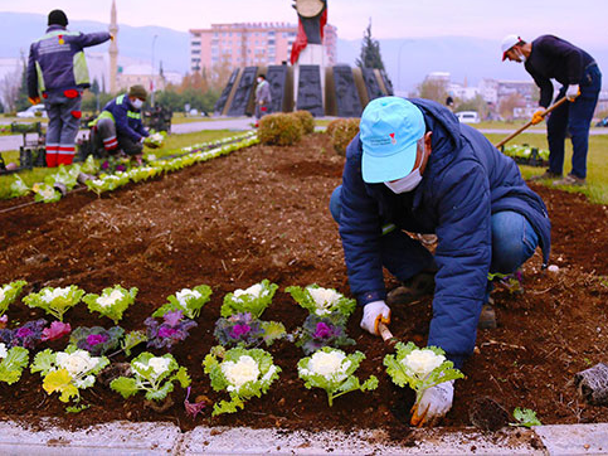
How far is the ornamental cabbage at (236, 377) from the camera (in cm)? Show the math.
Endpoints: (203, 370), (281, 370)
Actual size ≈ 27.3 cm
Size in the image = 281 - 203 = 78 px
Focal length ≈ 580 px
Depth = focal length × actual size / size in the image = 580 × 27.3 / 78 = 203.0 cm
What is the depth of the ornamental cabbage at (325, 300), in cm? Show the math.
Endpoints: (285, 291), (355, 308)
Actual size ≈ 32.5 cm
Size in the image = √((355 - 285)² + (308 - 291)²) = 72 px
Depth = focal length × actual size / size in the image = 580 × 32.5 / 72 = 261.8 cm
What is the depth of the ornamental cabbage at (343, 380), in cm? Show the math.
Endpoints: (305, 387), (365, 355)
Actual size ≈ 23.6 cm
Size in the image = √((365 - 305)² + (387 - 355)²) = 68 px
Depth = focal length × actual size / size in the image = 580 × 23.6 / 68 = 201.3 cm
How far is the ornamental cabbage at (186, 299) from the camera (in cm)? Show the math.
Endpoints: (154, 312), (209, 300)
Actual size ≈ 26.5 cm
Size in the image = √((209 - 154)² + (312 - 300)²) = 56 px
Depth = focal length × actual size / size in the image = 580 × 26.5 / 56 = 274.5 cm
